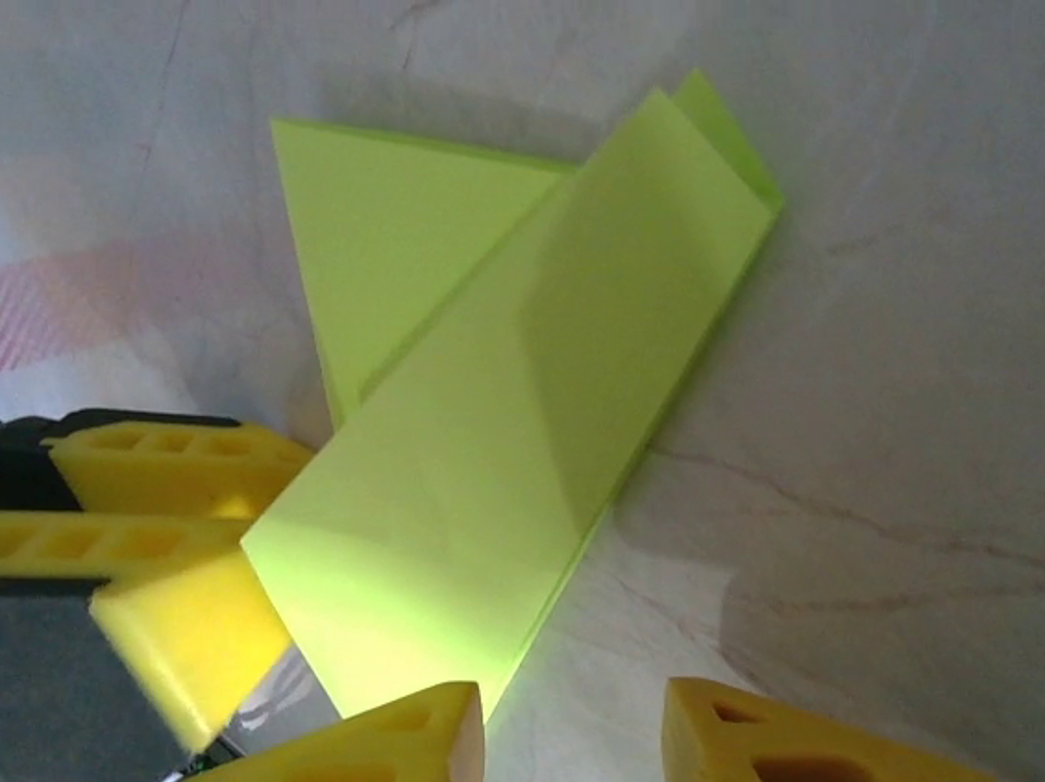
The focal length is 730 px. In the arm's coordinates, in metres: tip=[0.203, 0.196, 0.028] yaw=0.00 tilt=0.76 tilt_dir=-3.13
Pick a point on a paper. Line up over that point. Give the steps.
Paper: pixel (417, 553)
Going straight down, the gripper lands at: (662, 643)
Offset right in the image ~ -0.027 m
Offset up in the image ~ 0.015 m
Image right, in the arm's axes = (cos(yaw), sin(yaw)) = (cos(0.00), sin(0.00)) = (1.000, 0.000)
Image up, in the arm's axes = (-sin(yaw), cos(yaw)) = (0.000, 1.000)
Move = offset right * image right + offset up * image up = -0.027 * (1.000, 0.000) + 0.015 * (0.000, 1.000) = (-0.027, 0.015) m
Target = tip + move = (0.203, 0.196) + (-0.027, 0.015) = (0.176, 0.211) m
Distance to move = sqrt((-0.027)**2 + 0.015**2) = 0.031 m
Lined up before the move (within 0.02 m)? 0.031 >= 0.02, so no
